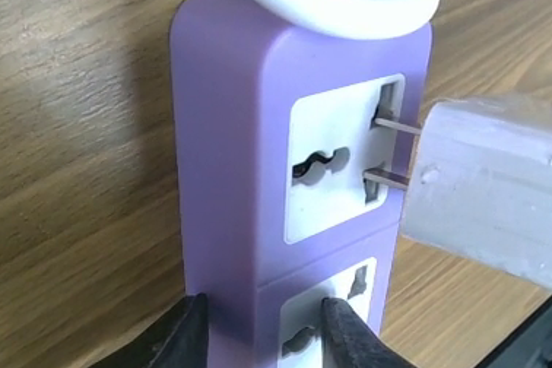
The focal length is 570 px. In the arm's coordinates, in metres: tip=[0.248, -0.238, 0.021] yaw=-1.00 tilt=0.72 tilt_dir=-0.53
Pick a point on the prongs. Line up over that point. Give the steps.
Prongs: at (400, 127)
Where the gripper would land: (262, 305)
Error right in the image: about 0.027 m
Error up in the image: about 0.048 m
Image right, in the arm's axes = (cos(yaw), sin(yaw)) = (cos(-1.00), sin(-1.00)) = (0.540, -0.841)
Image up, in the arm's axes = (-sin(yaw), cos(yaw)) = (0.841, 0.540)
Move = error right * image right + error up * image up = 0.027 * (0.540, -0.841) + 0.048 * (0.841, 0.540) = (0.055, 0.003) m
New position = tip + move = (0.248, -0.238) + (0.055, 0.003) = (0.303, -0.235) m
Length of the move = sqrt(0.055^2 + 0.003^2) = 0.055 m
Lined up to begin with (within 0.02 m)? 0.055 >= 0.02, so no
